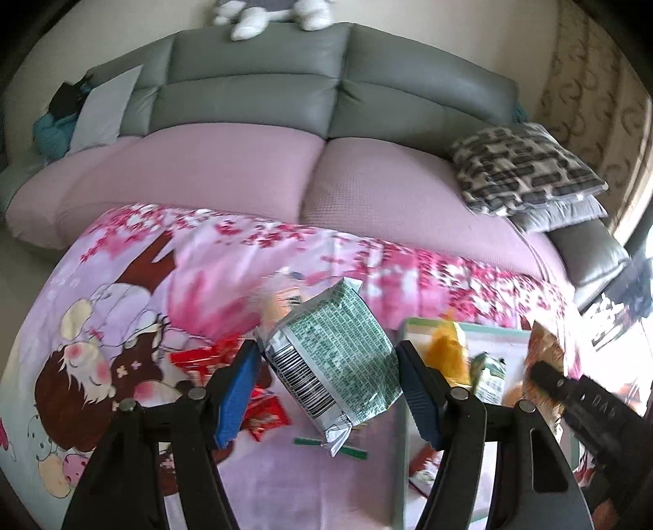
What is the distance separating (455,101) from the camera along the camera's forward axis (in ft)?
2.301

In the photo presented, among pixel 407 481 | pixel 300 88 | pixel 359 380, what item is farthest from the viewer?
pixel 300 88

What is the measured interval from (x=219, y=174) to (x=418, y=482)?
621 millimetres

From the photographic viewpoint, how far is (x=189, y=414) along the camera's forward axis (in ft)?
0.200

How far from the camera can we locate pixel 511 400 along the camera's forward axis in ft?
0.709

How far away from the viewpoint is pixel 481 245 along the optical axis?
43.4 cm

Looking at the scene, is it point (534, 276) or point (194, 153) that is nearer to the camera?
point (534, 276)

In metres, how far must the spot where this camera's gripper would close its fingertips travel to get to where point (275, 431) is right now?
0.131

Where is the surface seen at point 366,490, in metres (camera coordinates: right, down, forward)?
(0.038, 0.192, 0.167)

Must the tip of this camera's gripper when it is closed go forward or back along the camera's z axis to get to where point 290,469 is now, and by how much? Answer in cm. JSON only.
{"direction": "forward", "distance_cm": 4.5}

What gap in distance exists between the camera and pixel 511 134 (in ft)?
1.514

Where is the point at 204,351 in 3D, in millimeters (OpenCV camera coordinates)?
(-107, 63, 197)

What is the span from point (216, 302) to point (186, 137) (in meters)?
0.684

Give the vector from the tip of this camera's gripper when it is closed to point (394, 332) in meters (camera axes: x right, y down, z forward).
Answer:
(0.081, 0.026, 0.150)

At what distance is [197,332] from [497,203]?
0.645m

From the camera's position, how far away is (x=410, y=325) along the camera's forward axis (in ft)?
0.881

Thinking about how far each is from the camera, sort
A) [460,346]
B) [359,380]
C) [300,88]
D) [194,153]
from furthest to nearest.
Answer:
[300,88] > [194,153] > [460,346] > [359,380]

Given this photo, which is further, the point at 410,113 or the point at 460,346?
the point at 410,113

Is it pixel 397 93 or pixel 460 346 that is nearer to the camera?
pixel 460 346

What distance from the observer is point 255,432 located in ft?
0.605

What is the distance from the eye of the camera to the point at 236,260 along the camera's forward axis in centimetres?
31.4

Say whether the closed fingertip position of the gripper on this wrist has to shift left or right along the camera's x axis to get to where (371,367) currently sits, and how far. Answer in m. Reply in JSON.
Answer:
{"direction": "right", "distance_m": 0.020}

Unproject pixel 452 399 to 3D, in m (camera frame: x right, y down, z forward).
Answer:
(0.042, 0.039, 0.068)

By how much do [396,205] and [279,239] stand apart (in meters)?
0.255

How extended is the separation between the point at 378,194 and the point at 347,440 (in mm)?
447

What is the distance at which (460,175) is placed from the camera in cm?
55.3

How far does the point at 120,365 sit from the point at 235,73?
1.031m
